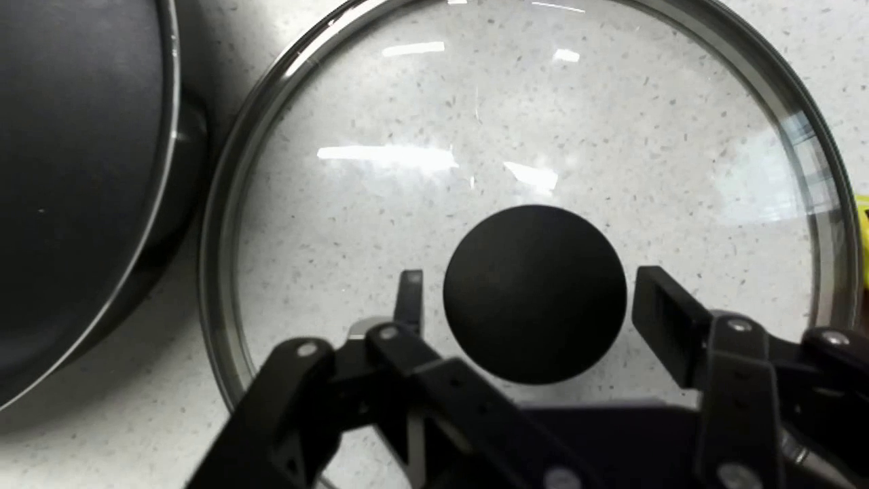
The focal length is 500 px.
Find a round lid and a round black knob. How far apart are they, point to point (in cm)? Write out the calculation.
Round lid: at (442, 113), depth ≈ 22.3 cm
Round black knob: at (535, 287), depth ≈ 15.7 cm
Difference in the image plane ≈ 7.8 cm
Depth difference = 22.3 − 15.7 = 6.6 cm
Straight-line distance = √(difference in the image plane² + depth difference²) = √(7.8² + 6.6²) = 10.2 cm
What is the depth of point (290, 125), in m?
0.227
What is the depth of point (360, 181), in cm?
22.6
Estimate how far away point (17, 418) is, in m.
0.240
